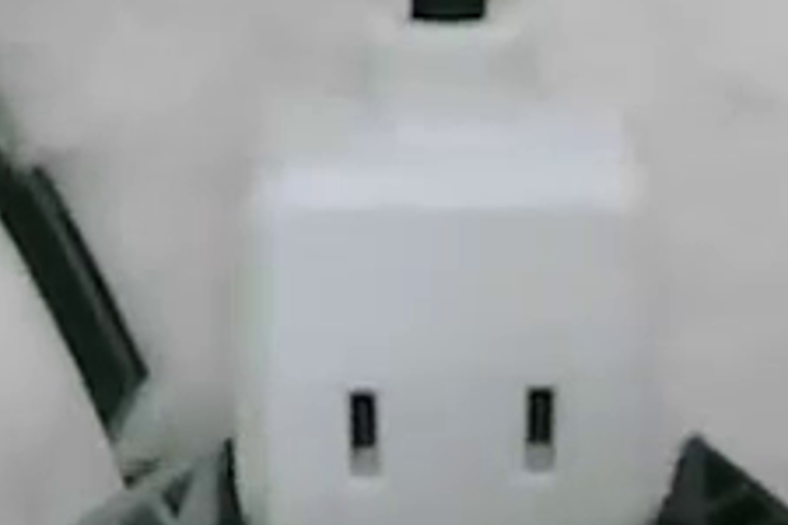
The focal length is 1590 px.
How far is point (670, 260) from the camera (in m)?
0.120
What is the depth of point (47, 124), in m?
0.116
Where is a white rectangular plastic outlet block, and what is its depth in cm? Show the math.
Pixel: (453, 477)
Edge pixels: (241, 401), (650, 390)
Size in the image = √((650 - 241)² + (401 - 390)²) = 409 px
Physical size ≈ 2.9 cm
Distance = focal length · physical size / size in the image = 1590 · 2.9 / 409 = 11.3 cm
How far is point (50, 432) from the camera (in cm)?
12.8
